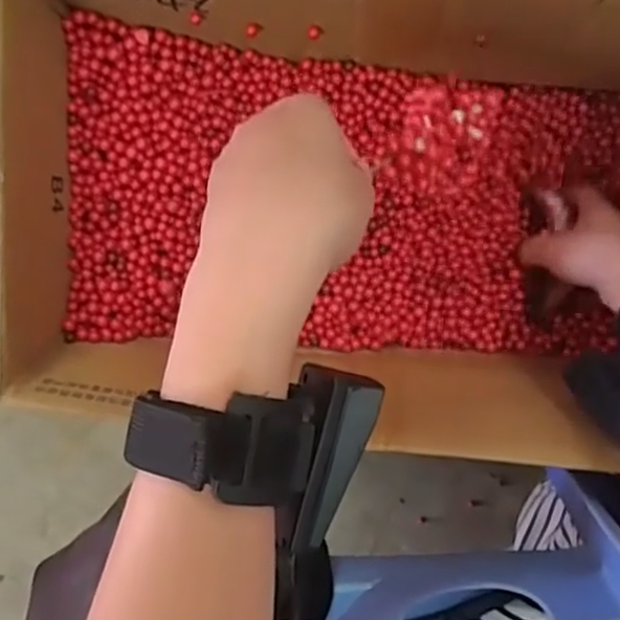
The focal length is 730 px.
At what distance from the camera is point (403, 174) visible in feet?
1.093

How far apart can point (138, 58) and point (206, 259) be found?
0.957ft

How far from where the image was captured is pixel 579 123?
53.2 cm

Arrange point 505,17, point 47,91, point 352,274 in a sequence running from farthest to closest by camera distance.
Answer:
point 352,274, point 47,91, point 505,17

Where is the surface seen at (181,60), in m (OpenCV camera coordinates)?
(-0.082, -0.159, 0.497)

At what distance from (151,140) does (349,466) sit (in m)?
0.309

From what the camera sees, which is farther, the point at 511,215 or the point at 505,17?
the point at 511,215

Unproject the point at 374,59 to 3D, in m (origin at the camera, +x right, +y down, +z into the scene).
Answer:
(0.044, -0.164, 0.506)

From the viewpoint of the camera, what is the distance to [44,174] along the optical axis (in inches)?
18.38

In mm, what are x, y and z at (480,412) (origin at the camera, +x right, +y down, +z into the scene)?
(102, 62, 429)

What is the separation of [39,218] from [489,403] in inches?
11.72

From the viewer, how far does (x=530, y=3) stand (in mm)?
407

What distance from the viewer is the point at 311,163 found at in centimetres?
25.7

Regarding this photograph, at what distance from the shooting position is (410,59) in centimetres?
49.3

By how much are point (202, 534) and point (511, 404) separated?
259mm

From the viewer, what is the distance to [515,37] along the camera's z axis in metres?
0.427

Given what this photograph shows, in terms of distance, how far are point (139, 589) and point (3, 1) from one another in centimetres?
33.6

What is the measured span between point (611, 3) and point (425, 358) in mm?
238

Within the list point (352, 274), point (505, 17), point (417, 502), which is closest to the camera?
point (505, 17)

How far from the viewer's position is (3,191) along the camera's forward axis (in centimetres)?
42.4

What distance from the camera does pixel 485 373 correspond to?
1.584 feet

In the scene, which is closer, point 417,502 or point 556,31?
point 556,31
